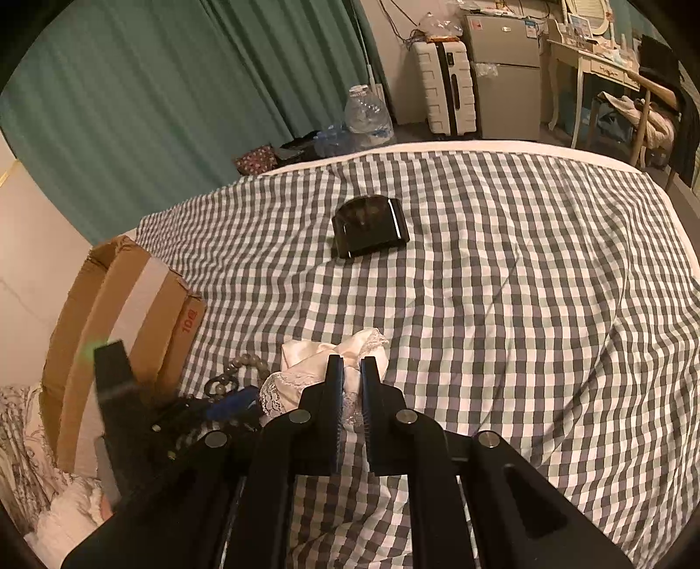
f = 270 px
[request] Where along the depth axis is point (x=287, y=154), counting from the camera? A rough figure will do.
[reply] around 1.6 m
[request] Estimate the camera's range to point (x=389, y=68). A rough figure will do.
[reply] around 1.3 m
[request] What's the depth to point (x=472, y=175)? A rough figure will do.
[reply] around 0.3 m
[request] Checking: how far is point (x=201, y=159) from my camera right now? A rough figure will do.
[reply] around 1.1 m
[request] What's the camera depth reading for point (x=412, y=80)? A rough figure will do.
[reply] around 1.3 m
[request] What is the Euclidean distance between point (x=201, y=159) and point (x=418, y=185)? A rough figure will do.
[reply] around 1.3 m
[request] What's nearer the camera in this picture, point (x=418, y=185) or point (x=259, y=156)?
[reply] point (x=418, y=185)
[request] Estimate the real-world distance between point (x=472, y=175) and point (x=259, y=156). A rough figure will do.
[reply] around 1.6 m
